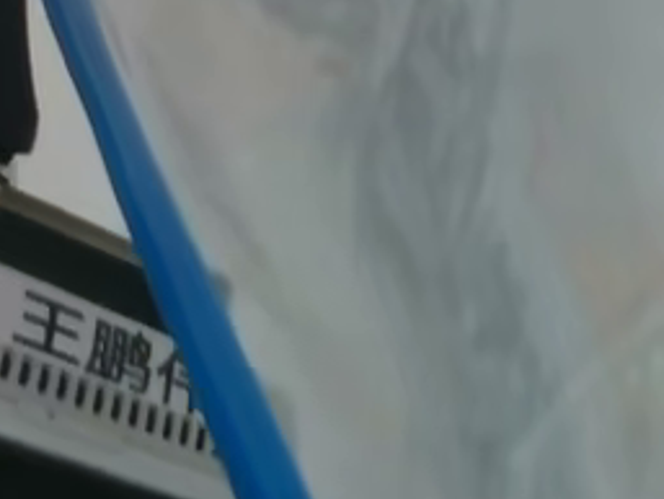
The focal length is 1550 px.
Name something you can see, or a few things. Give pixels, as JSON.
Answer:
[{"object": "blue strip", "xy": [182, 316]}]

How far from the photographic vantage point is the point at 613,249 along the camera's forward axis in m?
0.31

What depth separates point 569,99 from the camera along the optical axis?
1.105 ft

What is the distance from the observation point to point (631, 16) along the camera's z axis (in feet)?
1.08

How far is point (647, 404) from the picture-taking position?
0.30 m

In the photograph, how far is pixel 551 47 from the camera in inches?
13.57

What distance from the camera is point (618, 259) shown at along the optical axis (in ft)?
1.02

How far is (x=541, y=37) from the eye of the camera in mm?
347
